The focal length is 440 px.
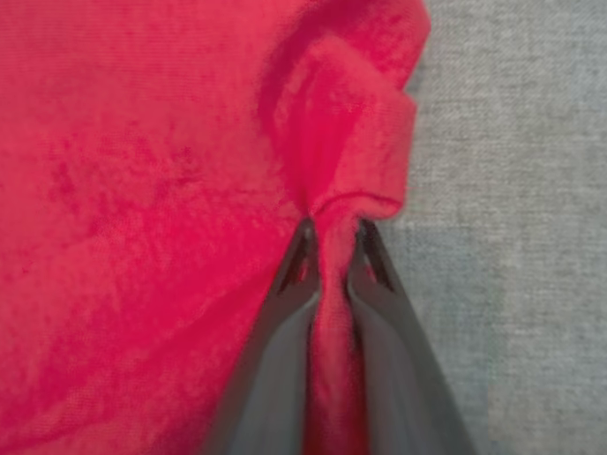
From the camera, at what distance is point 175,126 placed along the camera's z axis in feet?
0.362

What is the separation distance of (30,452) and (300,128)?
9.9cm

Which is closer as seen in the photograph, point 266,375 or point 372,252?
point 266,375

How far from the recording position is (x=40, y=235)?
0.112m

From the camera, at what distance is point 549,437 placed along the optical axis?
0.322ft

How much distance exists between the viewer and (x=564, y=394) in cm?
9.8

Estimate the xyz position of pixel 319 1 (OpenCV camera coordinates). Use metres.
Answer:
(0.004, -0.055, 0.102)

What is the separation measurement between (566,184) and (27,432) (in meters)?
0.138

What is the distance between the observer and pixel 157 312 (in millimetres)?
108

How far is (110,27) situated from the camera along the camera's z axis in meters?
0.116

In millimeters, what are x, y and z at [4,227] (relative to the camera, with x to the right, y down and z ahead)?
(-75, 0, 110)

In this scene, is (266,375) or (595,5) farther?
(595,5)

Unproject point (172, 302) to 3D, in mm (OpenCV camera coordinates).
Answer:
(-31, 18, 108)

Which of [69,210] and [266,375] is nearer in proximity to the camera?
[266,375]

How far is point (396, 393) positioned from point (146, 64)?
100 mm

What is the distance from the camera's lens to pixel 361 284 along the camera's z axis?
0.270 feet

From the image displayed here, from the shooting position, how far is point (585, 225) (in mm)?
98

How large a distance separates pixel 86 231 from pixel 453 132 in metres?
0.095

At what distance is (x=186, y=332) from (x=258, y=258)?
24mm

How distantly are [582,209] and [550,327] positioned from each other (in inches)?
1.11

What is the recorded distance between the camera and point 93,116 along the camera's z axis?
0.114 meters

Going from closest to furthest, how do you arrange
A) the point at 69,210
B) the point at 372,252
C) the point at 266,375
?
the point at 266,375, the point at 372,252, the point at 69,210

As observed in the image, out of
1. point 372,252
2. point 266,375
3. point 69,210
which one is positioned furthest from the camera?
point 69,210
